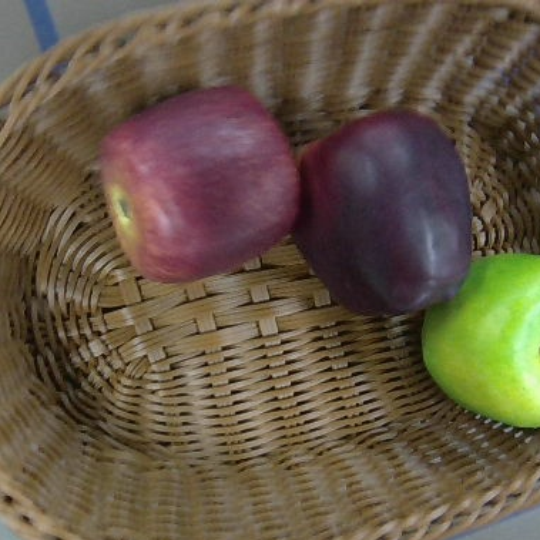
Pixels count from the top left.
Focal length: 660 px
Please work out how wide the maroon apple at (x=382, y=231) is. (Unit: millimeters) approximately 65 millimeters
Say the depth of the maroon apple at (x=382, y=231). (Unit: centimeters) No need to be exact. approximately 25 centimeters
